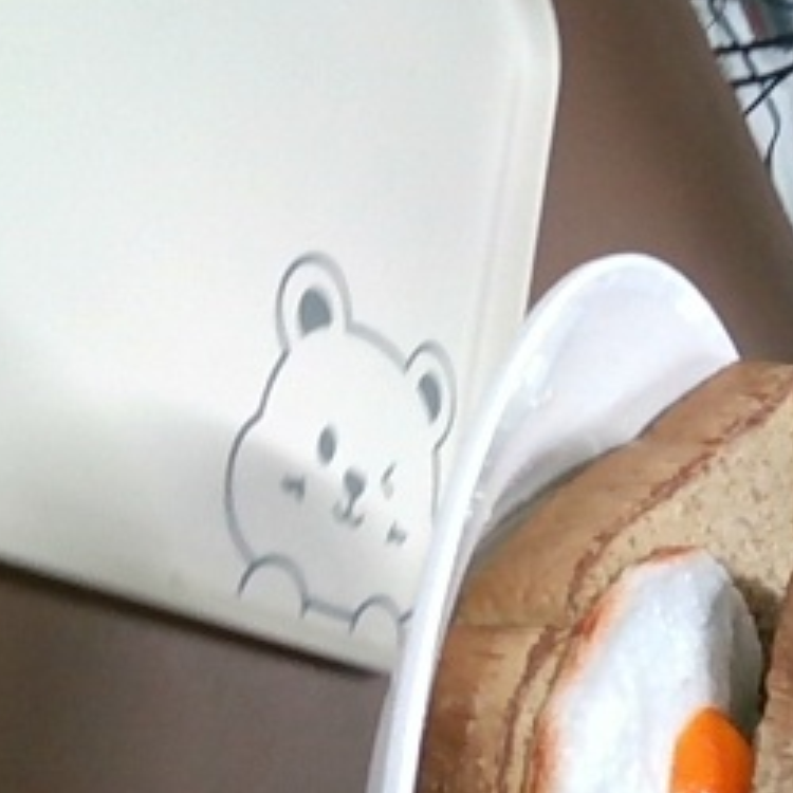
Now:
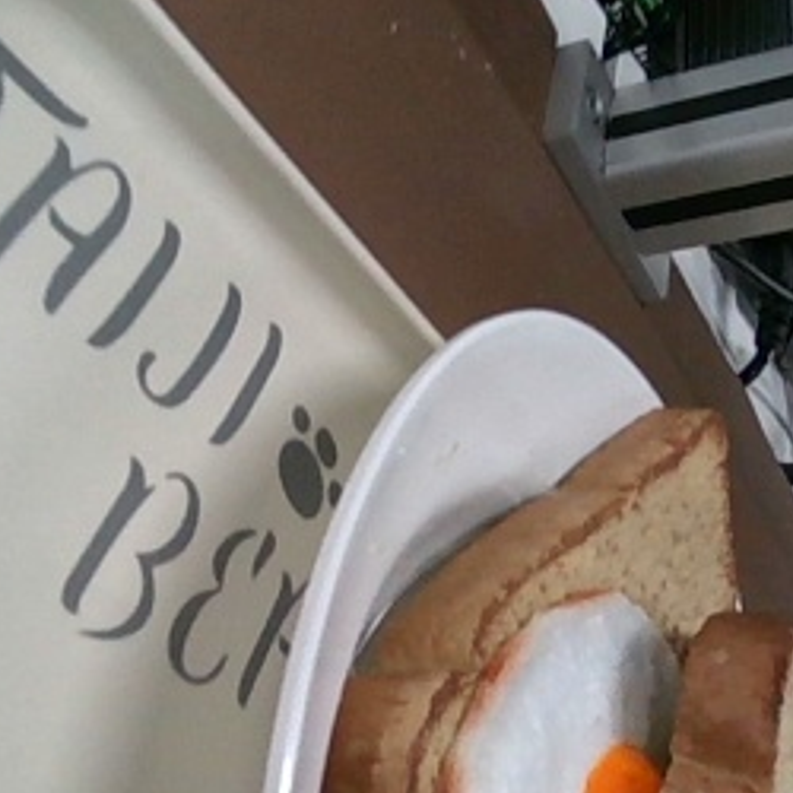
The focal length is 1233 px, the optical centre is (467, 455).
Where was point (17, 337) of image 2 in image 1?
out of view
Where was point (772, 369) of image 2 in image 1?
out of view
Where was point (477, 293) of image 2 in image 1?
out of view
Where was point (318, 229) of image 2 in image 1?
out of view
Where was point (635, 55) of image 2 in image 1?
out of view
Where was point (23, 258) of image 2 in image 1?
out of view
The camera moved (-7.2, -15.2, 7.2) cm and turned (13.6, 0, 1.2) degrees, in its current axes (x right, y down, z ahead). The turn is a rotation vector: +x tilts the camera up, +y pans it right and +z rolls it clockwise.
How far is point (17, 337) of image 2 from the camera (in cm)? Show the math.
In image 1: out of view, so can't triangulate
Depth: about 16.5 cm
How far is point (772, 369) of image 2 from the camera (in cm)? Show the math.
In image 1: out of view, so can't triangulate
Depth: about 54.2 cm
